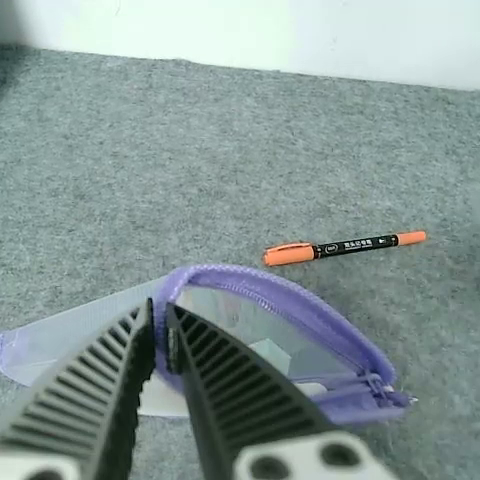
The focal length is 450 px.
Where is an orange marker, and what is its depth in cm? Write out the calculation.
Position in the image: (293, 252)
Endpoints: (263, 257), (425, 234)
Apparent size = √((425 − 263)² + (257 − 234)²) = 164 px
True size ≈ 12.0 cm
Depth = focal length × true size ÷ apparent size = 450 × 12.0 ÷ 164 = 32.9 cm
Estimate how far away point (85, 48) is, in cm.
35.7
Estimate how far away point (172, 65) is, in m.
0.354
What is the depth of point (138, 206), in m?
0.318
